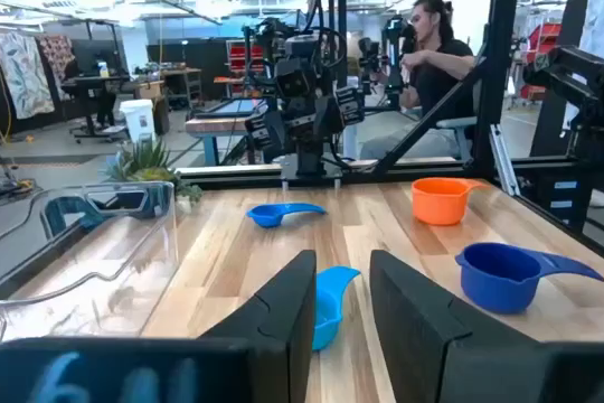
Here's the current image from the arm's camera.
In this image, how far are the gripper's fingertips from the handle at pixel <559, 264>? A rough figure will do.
approx. 348 millimeters
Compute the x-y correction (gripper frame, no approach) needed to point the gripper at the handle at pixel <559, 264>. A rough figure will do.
236 millimeters right; 125 millimeters down
